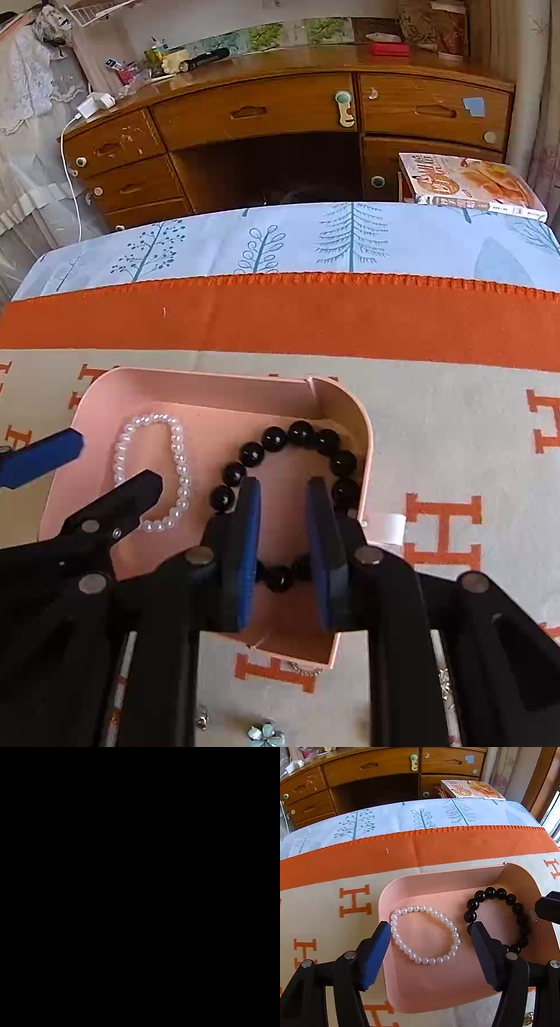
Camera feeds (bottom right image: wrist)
Q: Depth to the point at <446, 1004>, please. Use a full sentence.
A: Seen from the camera, the point at <446, 1004> lies at a depth of 10.0cm.
Q: Depth-wise, which is further back, the point at <320, 947> or the point at <357, 862>? Use a full sentence.
A: Of the point at <320, 947> and the point at <357, 862>, the camera is farther from the point at <357, 862>.
Q: how far away is the point at <340, 806> from the camera in this shot
Use a full sentence.
A: The point at <340, 806> has a depth from the camera of 80.0cm.
Q: What's the z-distance of the point at <427, 839> from the camera? Use a full sentence.
A: The point at <427, 839> is at a depth of 24.7cm.
